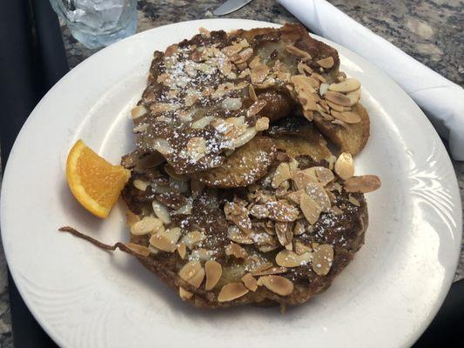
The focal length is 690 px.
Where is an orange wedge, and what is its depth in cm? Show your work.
Pixel: (94, 179)
Opposite edges: (73, 146), (111, 206)
Apparent span = sqrt((111 - 73)^2 + (206 - 146)^2) = 71 px
Physical span ≈ 4.4 cm
Depth = focal length * physical span / apparent span = 690 * 4.4 / 71 = 42.8 cm
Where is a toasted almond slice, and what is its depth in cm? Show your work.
Pixel: (362, 184)
Opposite edges: (343, 185), (379, 182)
Apparent span = sqrt((379 - 343)^2 + (185 - 182)^2) = 36 px
Physical span ≈ 2.3 cm
Depth = focal length * physical span / apparent span = 690 * 2.3 / 36 = 44.1 cm
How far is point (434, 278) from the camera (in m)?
0.391
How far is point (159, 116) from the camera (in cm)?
44.4
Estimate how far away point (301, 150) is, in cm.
45.6
